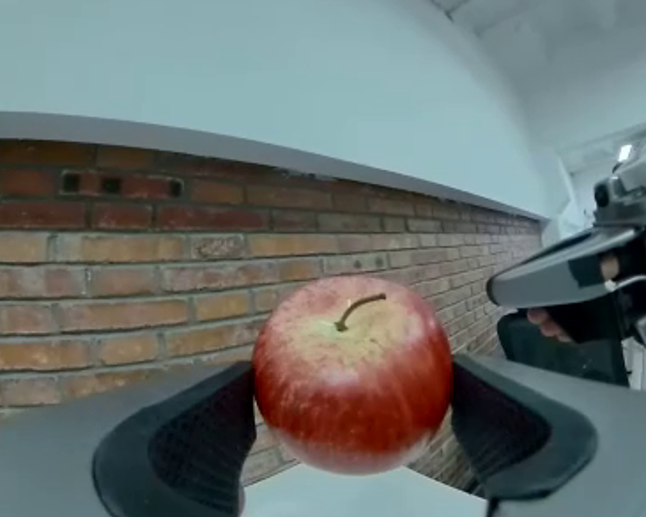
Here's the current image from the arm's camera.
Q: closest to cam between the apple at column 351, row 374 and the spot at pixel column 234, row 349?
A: the apple at column 351, row 374
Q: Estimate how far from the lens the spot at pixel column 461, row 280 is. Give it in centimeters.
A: 103.1 centimetres
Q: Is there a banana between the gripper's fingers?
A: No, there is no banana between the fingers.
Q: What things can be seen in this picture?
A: An apple, gripper fingers, a brick wall, a white surface and part of another device.
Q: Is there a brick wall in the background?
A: Yes, a brick wall is in the background.
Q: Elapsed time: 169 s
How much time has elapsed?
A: 169 seconds
